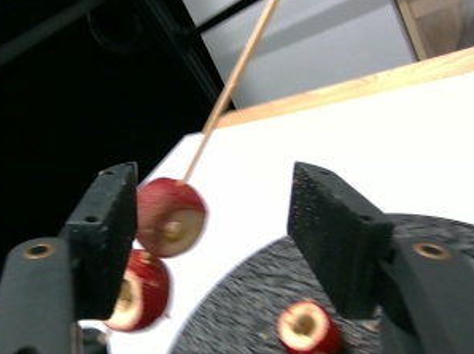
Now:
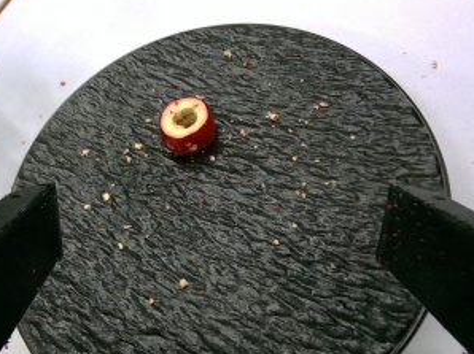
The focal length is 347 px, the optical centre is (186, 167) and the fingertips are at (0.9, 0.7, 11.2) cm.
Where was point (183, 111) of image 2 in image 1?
[300, 319]
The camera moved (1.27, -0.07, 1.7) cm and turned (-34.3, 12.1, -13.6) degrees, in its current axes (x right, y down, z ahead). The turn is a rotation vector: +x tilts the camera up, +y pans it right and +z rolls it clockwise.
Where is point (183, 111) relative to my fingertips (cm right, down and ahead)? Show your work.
In image 1: (300, 319)
Lens distortion: small
Without the rotation = (300, 319) rotated by (34.3, -12.1, 13.6) degrees = (205, 113)
Shift in x = 205 - 183 = 22 px
Pixels from centre = 205 - 186 = 19 px
Depth = (focal length × move right - pixels from centre × move ahead) / shift = (347 × 1.27 - 19 × 1.7) / 22 = (440.69 - 32.3) / 22 = 408.39 / 22 = 18.6 cm
Right of the camera = (x - centre x) × depth / focal length = (183 - 186) × 18.6 / 347 = -0.2 cm
Down from the camera = (y - centre y) × depth / focal length = (111 - 167) × 18.6 / 347 = -3.0 cm
Offset = (right, down, depth) - fingertips = (-0.2, -3.0, 18.6) - (0.9, 0.7, 11.2) = (-1.1, -3.7, 7.4) cm
Is that point where the fingertips would close? no
